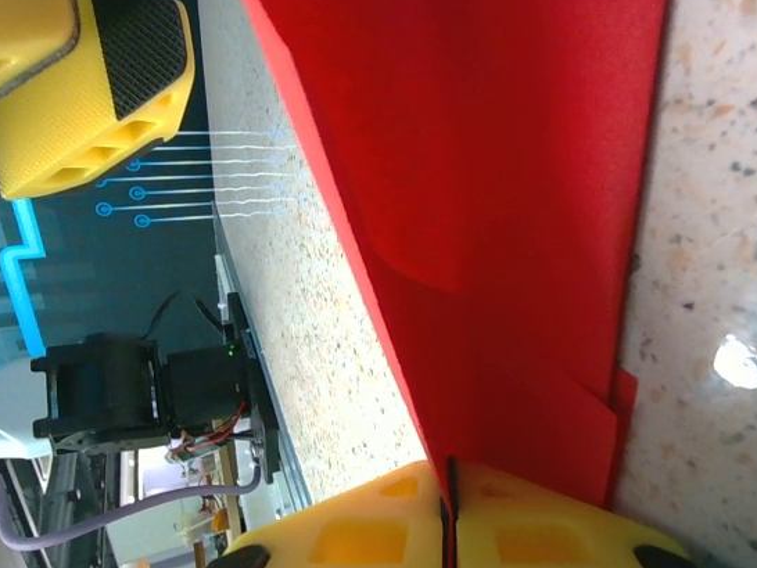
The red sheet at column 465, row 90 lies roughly 2.5 inches from the fingertips.
